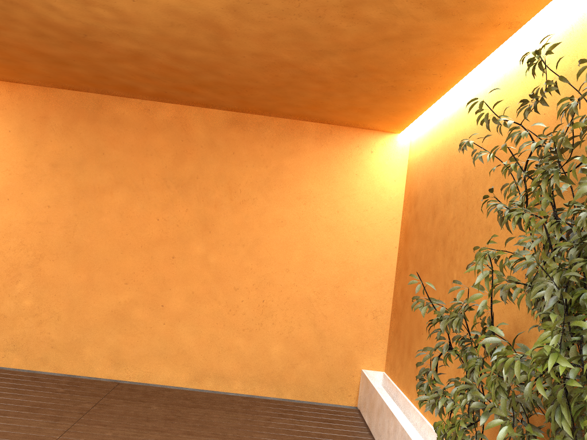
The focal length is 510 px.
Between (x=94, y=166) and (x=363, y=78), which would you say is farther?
(x=94, y=166)

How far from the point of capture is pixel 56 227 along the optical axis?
5409mm

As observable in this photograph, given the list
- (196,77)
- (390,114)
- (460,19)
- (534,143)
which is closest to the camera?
(534,143)

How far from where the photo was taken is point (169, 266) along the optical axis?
5.44 metres

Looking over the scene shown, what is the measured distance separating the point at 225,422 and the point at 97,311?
6.30ft

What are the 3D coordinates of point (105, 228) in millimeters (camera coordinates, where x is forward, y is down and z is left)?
(5430, 95, 2005)

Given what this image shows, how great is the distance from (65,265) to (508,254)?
441cm

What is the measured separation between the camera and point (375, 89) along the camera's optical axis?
4.23 meters

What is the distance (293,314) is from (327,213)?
3.76 feet

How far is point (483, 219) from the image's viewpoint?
3374 millimetres

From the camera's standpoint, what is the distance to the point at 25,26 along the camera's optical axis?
379 cm

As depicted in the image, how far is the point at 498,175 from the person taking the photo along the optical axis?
3.23 metres

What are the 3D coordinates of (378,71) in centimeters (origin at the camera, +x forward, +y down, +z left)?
(382, -112, -63)

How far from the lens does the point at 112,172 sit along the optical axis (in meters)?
5.46

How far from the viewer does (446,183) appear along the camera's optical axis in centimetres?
422

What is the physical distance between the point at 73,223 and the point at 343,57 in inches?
136

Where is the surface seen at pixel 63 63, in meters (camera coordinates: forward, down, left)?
(4.57, -1.41, 2.06)

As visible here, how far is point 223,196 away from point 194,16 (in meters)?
2.48

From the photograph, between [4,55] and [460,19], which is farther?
[4,55]

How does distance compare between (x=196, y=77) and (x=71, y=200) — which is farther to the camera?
(x=71, y=200)

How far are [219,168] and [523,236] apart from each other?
3628 mm

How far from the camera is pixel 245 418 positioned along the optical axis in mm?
4631

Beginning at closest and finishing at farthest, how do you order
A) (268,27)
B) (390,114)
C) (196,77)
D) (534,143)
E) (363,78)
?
(534,143) < (268,27) < (363,78) < (196,77) < (390,114)
